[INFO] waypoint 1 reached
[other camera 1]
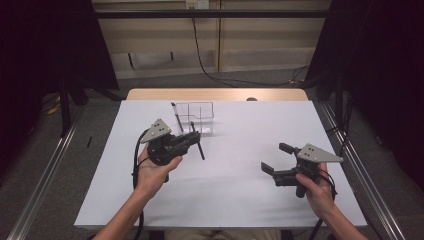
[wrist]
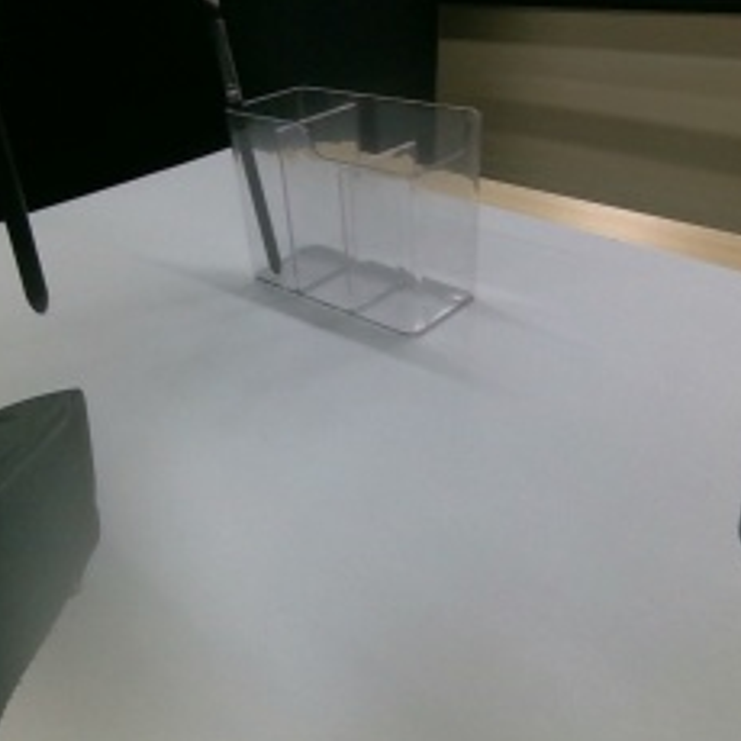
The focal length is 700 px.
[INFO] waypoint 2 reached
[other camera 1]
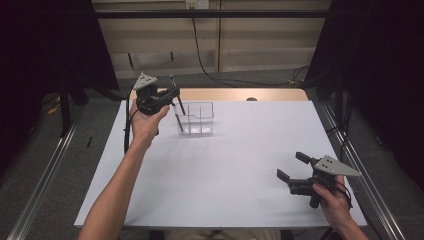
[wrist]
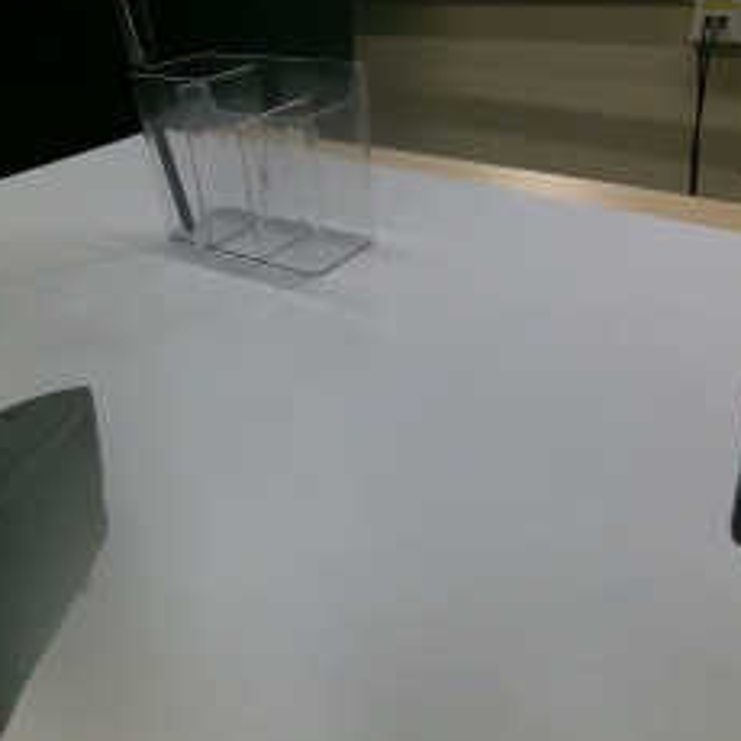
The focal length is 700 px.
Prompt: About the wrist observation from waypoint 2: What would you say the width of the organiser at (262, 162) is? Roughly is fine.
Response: approximately 121 mm

